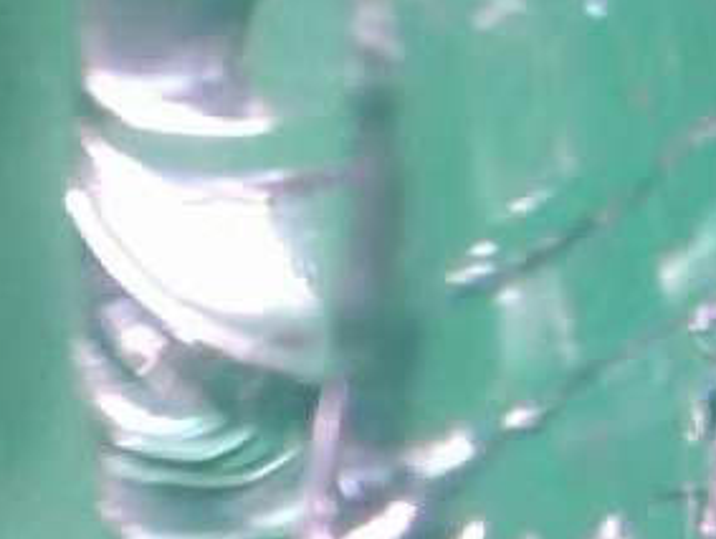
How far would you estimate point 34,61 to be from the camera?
163 millimetres

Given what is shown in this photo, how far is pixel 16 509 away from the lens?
0.171 meters

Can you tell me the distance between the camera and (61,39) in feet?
0.541

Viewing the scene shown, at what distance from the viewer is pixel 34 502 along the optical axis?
0.568ft
